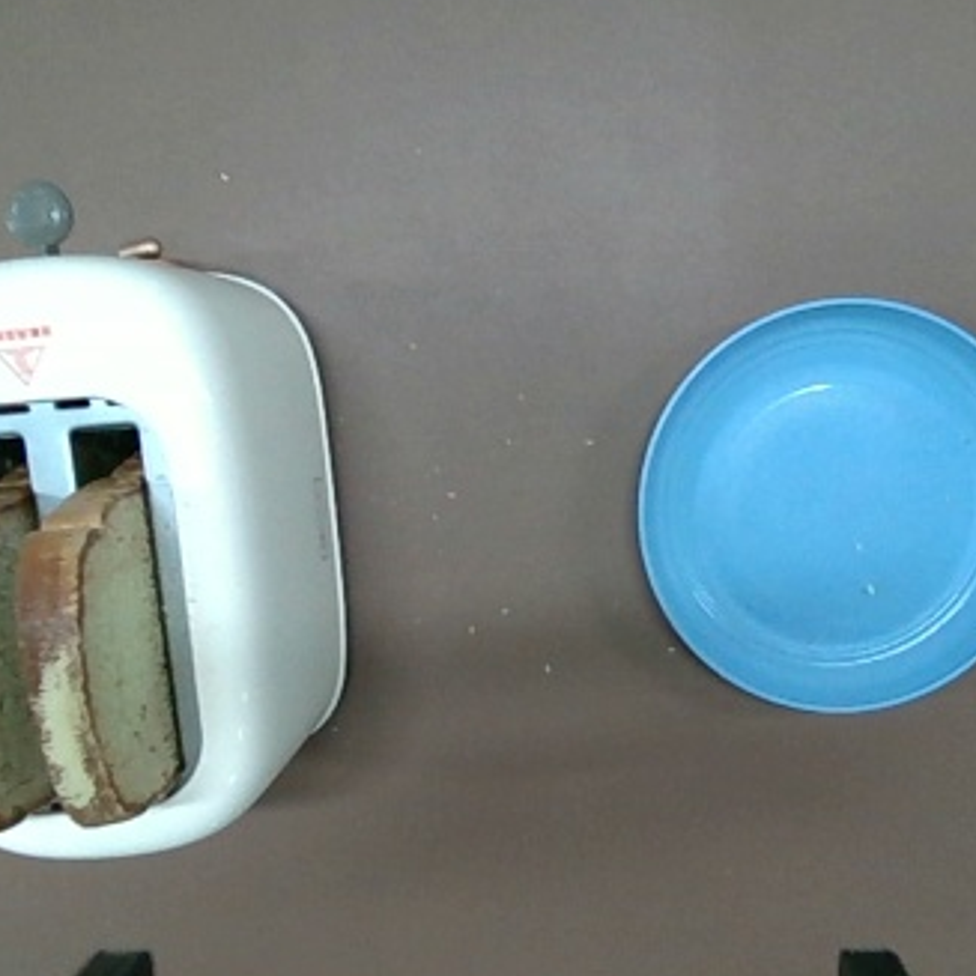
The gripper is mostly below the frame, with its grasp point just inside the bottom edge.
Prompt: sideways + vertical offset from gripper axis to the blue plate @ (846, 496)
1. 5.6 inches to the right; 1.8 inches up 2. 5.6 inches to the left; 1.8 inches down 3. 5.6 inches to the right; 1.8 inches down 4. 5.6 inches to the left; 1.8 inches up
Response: 1.

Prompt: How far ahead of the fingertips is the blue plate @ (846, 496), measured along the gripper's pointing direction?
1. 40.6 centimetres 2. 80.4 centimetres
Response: 1.

